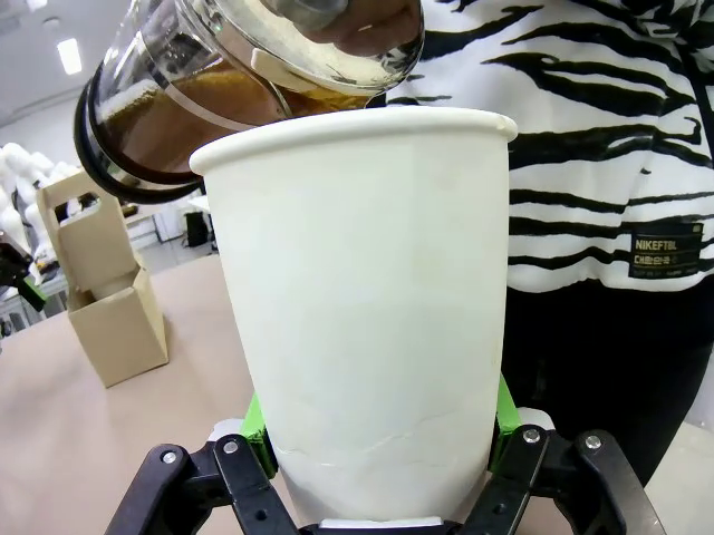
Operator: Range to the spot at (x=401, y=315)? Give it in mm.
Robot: 77 millimeters
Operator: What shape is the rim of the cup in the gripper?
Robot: Round, like a circle.
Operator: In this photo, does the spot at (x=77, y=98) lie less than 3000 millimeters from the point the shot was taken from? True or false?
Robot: false
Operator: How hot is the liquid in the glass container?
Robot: I can't tell the liquid's temperature from a photo.
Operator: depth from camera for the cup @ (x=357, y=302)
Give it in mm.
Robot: 75 millimeters
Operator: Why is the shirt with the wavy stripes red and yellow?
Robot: The shirt isn't red and yellow; its wavy stripes are black on white.
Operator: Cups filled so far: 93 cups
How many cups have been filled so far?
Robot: So far, 93 cups have been filled.
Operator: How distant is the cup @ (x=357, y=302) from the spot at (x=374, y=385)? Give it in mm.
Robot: 18 millimeters
